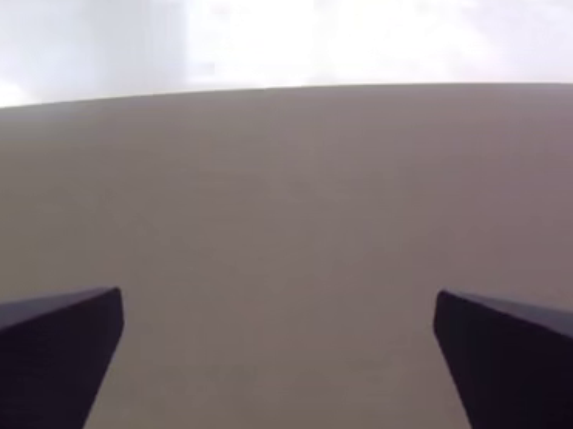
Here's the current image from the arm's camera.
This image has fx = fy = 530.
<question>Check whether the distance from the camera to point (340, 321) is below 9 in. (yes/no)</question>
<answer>no</answer>
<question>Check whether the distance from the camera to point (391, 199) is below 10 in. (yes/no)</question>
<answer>no</answer>
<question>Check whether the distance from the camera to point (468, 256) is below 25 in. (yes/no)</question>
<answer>yes</answer>
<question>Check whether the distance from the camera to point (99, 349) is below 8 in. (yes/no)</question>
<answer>yes</answer>
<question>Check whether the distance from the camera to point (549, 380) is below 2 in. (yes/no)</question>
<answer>no</answer>
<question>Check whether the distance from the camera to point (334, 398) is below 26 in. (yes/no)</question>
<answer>yes</answer>
